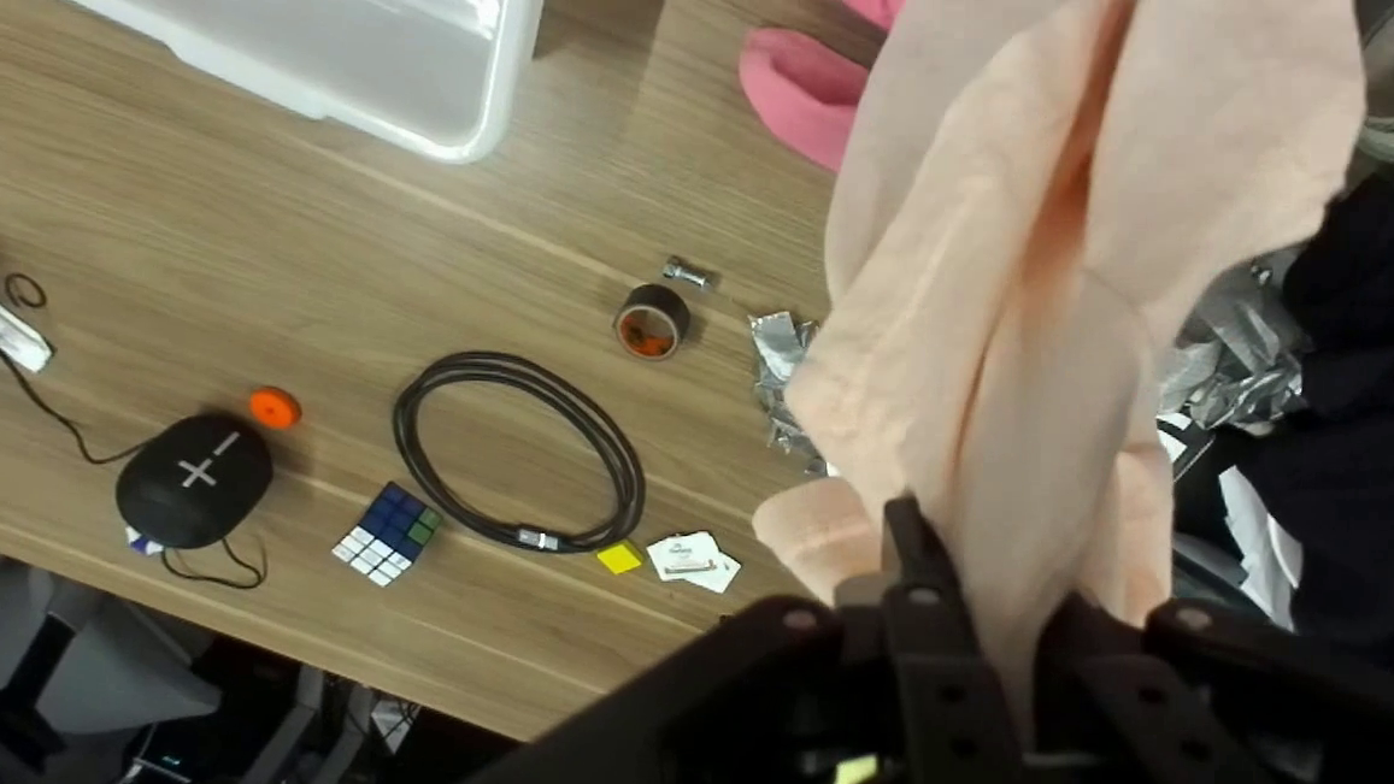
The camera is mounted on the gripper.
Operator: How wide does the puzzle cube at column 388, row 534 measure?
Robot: approx. 2.6 inches
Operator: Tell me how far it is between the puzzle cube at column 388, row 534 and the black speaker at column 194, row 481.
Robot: approx. 6.4 inches
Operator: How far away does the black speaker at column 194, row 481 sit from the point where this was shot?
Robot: approx. 30.0 inches
